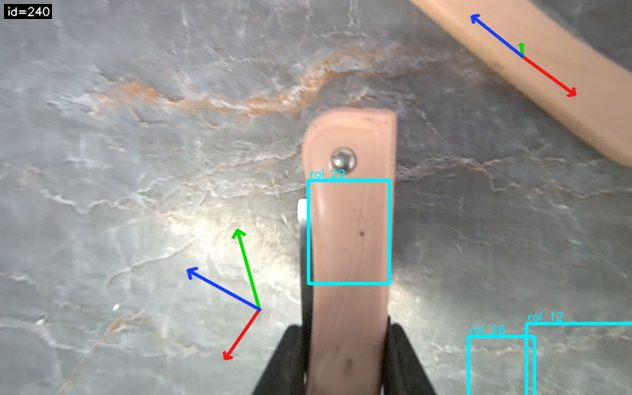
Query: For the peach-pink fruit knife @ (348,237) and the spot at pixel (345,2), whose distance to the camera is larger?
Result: spot at pixel (345,2)
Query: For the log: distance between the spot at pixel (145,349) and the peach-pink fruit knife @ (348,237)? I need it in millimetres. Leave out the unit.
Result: 110
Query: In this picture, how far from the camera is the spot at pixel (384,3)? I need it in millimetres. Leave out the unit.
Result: 100
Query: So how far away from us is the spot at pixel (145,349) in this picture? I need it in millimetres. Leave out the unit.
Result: 146
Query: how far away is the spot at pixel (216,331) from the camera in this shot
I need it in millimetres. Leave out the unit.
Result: 140
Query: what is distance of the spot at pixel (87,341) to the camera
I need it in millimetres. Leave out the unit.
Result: 148
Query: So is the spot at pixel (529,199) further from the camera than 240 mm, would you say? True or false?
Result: false
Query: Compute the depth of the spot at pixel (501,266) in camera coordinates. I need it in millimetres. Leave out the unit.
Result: 120
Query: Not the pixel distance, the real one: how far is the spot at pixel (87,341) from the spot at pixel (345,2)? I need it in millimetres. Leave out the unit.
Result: 158
